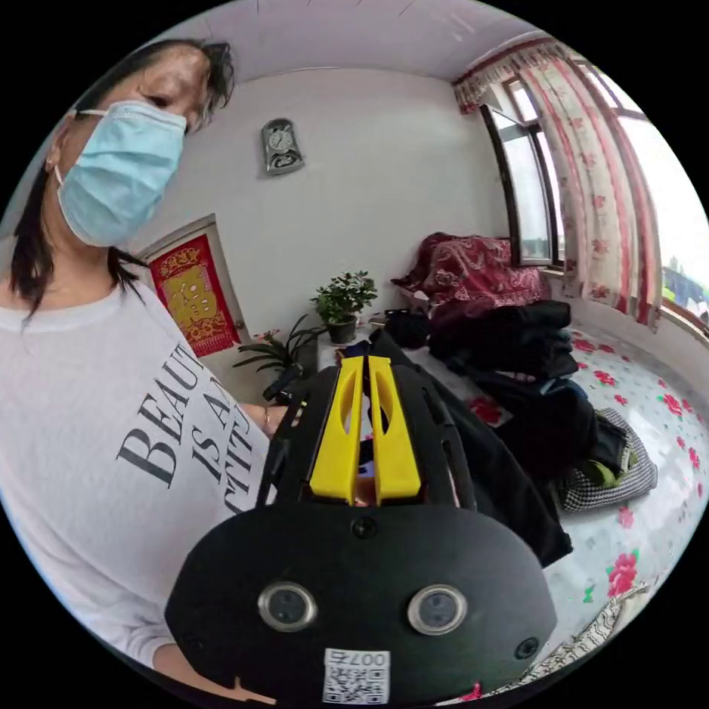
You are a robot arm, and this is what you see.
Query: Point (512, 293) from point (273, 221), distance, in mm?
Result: They're about 2436 mm apart.
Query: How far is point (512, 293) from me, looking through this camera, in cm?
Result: That's 173.2 cm.
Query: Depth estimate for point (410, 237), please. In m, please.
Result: Roughly 2.007 m from the viewpoint.
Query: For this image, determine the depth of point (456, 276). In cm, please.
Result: Estimated at 171.6 cm.
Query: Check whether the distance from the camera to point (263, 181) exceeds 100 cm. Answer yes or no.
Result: yes
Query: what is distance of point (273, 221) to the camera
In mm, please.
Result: Estimated at 1716 mm.
